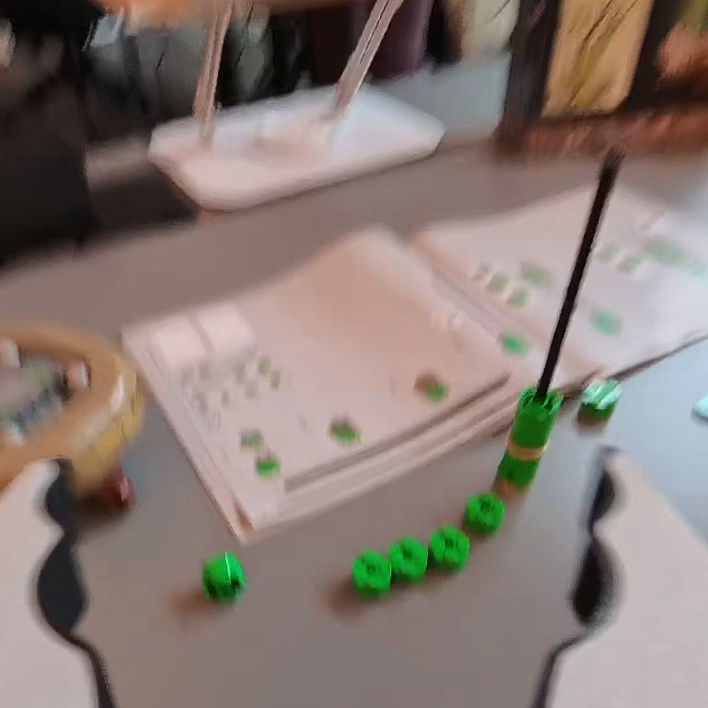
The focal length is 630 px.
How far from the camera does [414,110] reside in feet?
2.29

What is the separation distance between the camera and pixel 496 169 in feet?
1.89

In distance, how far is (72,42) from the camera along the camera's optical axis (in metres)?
2.44

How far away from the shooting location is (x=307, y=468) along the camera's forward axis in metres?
0.29

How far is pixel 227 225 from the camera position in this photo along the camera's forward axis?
0.50 meters

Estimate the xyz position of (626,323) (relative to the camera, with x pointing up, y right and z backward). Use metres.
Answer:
(0.011, 0.158, -0.386)

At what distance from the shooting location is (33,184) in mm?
467

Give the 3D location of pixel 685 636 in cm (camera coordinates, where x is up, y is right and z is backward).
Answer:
(-3.7, 4.3, -7.7)

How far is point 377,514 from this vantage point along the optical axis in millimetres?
271

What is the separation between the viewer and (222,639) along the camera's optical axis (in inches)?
8.65

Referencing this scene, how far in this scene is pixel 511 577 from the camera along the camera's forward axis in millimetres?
243
